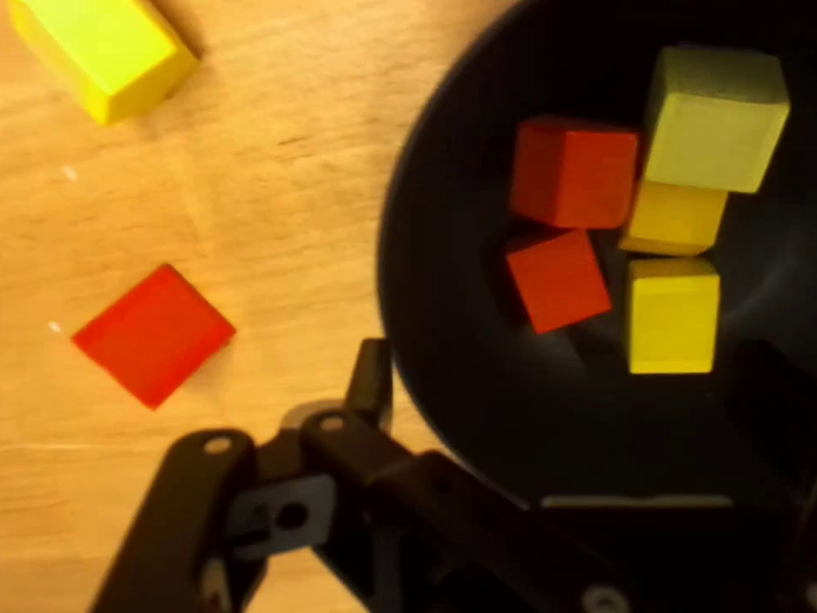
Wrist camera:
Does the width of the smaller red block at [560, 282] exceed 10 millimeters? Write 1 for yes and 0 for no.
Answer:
1
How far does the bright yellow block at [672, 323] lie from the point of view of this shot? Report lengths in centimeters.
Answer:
roughly 20.4 centimeters
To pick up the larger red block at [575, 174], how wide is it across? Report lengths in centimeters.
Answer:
roughly 3.7 centimeters
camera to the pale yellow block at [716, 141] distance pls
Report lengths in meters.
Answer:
roughly 0.171 meters
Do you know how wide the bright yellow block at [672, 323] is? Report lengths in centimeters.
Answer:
roughly 2.7 centimeters
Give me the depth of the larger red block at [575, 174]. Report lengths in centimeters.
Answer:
roughly 17.9 centimeters
